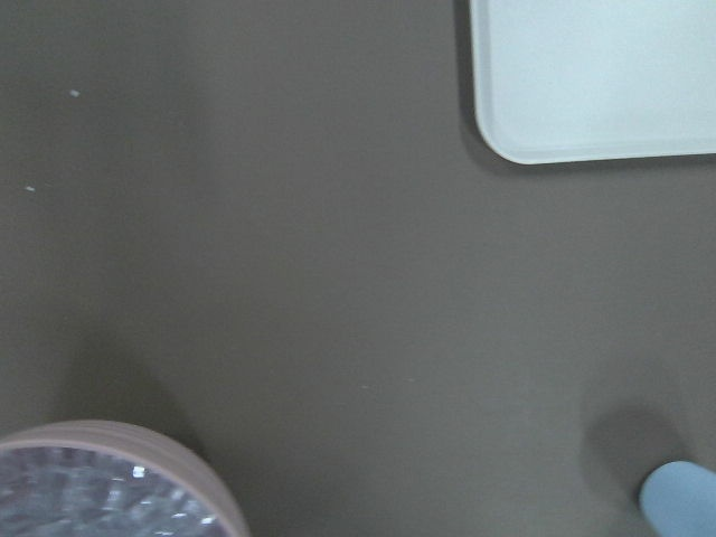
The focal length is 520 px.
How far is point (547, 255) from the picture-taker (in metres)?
0.355

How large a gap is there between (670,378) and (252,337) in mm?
303

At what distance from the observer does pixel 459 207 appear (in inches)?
13.50

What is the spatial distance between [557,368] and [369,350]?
0.136 metres

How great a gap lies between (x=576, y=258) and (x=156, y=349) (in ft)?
0.941

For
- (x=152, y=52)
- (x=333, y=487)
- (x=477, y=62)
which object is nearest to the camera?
(x=152, y=52)

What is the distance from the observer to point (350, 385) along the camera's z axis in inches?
13.85

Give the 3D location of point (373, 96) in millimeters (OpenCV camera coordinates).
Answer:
(9, -109, 326)

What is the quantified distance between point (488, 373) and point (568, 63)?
212mm

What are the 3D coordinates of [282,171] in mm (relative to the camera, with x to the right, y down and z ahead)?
(-48, -63, 326)

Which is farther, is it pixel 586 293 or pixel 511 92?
pixel 586 293

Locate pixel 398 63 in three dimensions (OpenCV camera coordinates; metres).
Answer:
(0.025, -0.130, 0.325)

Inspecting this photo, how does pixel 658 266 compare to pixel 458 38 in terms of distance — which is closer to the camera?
pixel 458 38

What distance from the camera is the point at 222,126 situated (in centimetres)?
31.8

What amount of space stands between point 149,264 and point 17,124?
0.359 ft

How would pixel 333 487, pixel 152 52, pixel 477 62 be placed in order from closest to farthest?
pixel 152 52
pixel 477 62
pixel 333 487

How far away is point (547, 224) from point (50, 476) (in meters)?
0.331

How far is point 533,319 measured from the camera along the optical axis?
361 mm

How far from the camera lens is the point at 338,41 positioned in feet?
1.044

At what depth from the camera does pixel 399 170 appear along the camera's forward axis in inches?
13.17

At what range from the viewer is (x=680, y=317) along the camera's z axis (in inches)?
14.75

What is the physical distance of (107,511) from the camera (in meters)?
0.284

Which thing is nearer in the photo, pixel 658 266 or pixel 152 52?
pixel 152 52
